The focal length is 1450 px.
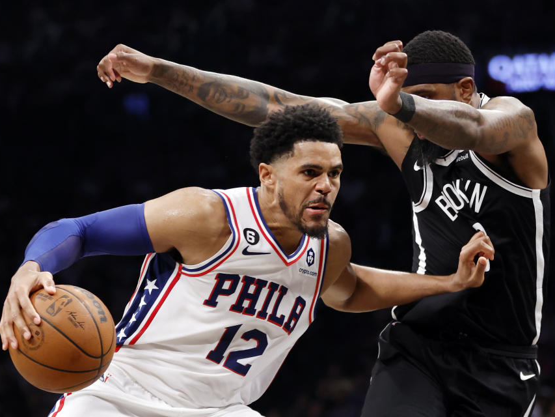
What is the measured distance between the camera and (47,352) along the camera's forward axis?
498 cm

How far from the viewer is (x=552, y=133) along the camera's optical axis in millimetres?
19238

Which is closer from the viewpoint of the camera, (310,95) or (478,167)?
(478,167)

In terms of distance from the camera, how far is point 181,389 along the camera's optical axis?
5.92 metres

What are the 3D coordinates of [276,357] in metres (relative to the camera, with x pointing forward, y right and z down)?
(6.43, -0.01, 0.66)

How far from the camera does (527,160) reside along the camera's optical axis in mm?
6040

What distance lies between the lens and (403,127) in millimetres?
6951

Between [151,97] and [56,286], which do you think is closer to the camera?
[56,286]

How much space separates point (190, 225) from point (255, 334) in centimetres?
65

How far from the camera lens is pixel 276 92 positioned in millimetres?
7516

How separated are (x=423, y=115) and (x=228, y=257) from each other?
1.19m

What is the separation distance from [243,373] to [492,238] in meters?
1.22

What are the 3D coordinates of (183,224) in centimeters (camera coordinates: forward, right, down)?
(583, -38, 6)

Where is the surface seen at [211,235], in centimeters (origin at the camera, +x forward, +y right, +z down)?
(593, -27, 11)

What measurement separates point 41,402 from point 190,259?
10.8m

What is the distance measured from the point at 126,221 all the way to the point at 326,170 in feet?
2.84

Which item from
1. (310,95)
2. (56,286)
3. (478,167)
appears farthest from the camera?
(310,95)

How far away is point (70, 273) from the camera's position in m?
19.0

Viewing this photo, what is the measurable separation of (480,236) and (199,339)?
4.17 feet

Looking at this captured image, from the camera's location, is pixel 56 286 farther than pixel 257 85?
No

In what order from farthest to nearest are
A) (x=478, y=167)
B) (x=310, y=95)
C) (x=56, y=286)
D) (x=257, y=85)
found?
(x=310, y=95) → (x=257, y=85) → (x=478, y=167) → (x=56, y=286)

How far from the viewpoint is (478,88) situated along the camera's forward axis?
764 inches

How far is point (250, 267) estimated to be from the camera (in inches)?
240
